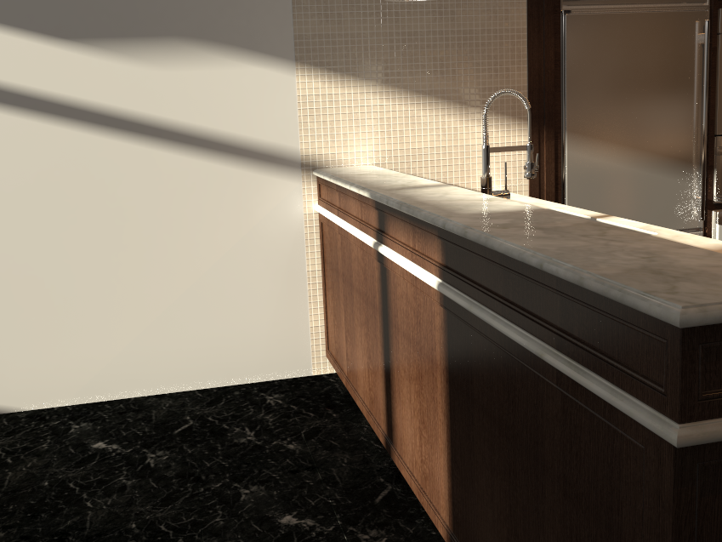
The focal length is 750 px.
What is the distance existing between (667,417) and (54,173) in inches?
122

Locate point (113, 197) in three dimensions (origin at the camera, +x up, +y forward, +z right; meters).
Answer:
(0.35, 3.59, -1.20)

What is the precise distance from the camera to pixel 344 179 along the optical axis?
3.21 m

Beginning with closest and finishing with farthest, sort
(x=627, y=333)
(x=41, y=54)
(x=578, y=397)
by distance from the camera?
(x=627, y=333) → (x=578, y=397) → (x=41, y=54)

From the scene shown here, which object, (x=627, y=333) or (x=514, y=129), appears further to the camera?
(x=514, y=129)

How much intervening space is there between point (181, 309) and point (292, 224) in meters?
0.71

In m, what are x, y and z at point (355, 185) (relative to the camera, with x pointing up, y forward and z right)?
(0.34, 2.97, -0.02)

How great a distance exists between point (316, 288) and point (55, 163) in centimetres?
142

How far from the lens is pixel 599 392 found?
133 centimetres

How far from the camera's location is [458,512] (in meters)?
2.21

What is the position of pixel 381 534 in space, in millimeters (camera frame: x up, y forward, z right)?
(-868, 2546, 66)

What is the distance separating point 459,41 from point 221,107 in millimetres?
1281

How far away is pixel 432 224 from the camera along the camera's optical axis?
2.11 metres

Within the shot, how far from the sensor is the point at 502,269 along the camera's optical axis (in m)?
1.74

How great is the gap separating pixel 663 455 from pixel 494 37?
3.09 meters

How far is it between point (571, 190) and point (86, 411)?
2788 millimetres

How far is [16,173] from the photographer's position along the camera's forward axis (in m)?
3.46

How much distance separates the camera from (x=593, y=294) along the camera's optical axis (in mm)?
1350

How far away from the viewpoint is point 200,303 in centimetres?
380

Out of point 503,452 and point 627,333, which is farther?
point 503,452

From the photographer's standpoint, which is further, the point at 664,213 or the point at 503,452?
the point at 664,213

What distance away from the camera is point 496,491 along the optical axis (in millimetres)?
1916

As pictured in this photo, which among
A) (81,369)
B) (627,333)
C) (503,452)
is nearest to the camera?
(627,333)
